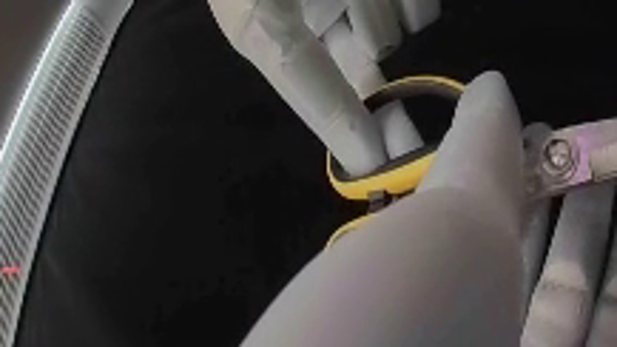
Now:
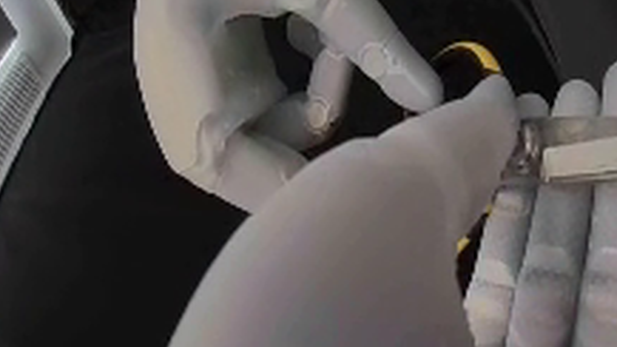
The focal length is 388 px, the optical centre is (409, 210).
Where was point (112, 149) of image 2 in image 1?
[178, 90]
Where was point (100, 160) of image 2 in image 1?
[167, 102]
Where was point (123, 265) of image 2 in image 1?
[194, 205]
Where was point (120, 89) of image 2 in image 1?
[184, 30]
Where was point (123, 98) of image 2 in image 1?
[187, 38]
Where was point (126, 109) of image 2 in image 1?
[191, 49]
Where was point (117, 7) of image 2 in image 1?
out of view
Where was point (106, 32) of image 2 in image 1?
out of view
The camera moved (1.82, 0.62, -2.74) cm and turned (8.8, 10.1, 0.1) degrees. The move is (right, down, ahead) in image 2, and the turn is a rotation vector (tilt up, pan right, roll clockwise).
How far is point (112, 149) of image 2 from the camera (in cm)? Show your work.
Same point in image 1: (178, 90)
Lens distortion: too large to triangulate
Depth by eye ≈ 75.2 cm
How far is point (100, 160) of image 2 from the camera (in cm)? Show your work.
Same point in image 1: (167, 102)
Lens distortion: too large to triangulate
Depth by eye ≈ 73.8 cm
